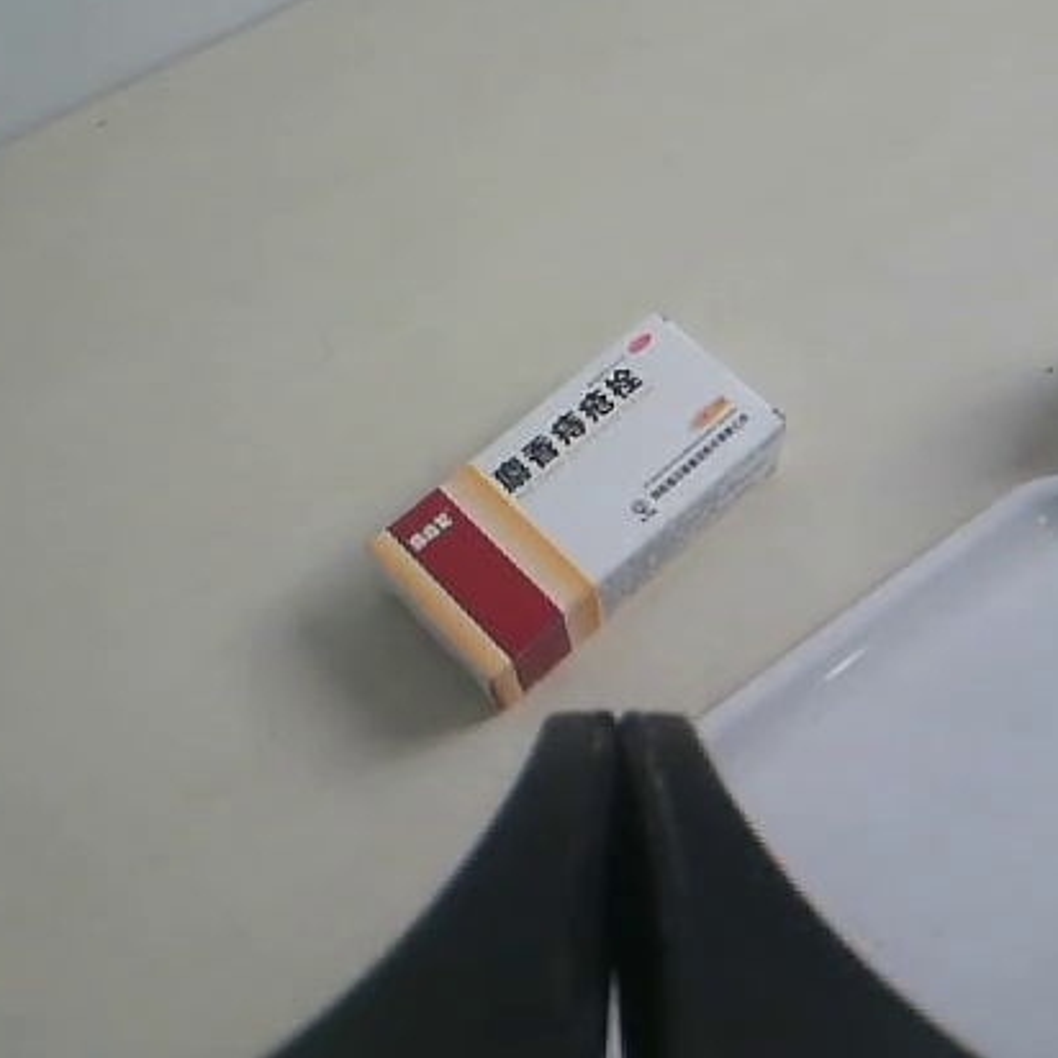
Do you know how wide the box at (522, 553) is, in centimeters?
6.2

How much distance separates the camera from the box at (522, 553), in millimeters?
375

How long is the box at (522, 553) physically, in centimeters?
12.3

